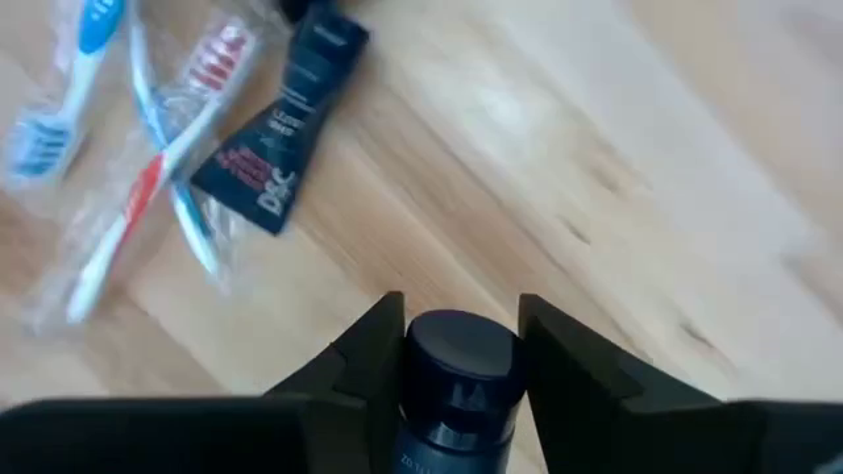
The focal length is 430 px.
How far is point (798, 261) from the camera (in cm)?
19.9
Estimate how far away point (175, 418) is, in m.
0.035
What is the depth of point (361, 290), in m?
0.210
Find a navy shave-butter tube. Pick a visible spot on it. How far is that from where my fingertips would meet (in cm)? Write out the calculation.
Where the fingertips would meet: pixel (464, 312), depth ≈ 10.9 cm
Navy shave-butter tube: pixel (250, 175), depth ≈ 19.0 cm
Ahead = object depth - fingertip depth = 19.0 - 10.9 = 8.1 cm
Right of the fingertips ≈ -8.7 cm
Down from the fingertips ≈ -4.7 cm
Total distance = √(ahead² + right² + down²) = √(8.1² + (-8.7)² + (-4.7)²) = 12.8 cm
